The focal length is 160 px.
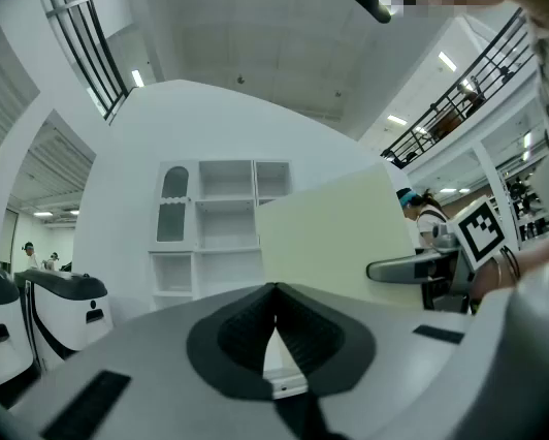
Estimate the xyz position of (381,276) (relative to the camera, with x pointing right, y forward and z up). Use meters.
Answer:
(0.139, 0.177, -0.076)

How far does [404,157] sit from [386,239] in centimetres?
550.7

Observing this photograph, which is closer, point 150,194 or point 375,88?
point 150,194

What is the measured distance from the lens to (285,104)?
4.03m

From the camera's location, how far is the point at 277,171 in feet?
3.92

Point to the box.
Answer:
(337, 236)

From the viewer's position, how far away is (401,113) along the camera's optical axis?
3526mm

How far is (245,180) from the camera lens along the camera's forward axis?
124.0cm

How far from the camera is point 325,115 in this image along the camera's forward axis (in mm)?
4471

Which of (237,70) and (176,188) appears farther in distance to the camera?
(237,70)

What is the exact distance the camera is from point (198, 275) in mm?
878

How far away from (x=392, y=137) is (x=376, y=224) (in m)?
6.91

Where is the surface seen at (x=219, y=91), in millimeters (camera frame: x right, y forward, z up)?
(-703, 1530, 1618)

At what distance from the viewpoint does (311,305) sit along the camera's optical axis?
0.262ft

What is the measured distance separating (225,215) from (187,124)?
42.29 inches

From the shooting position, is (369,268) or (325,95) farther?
(325,95)

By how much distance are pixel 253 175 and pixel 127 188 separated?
1087 millimetres

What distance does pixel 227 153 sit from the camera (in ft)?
4.20
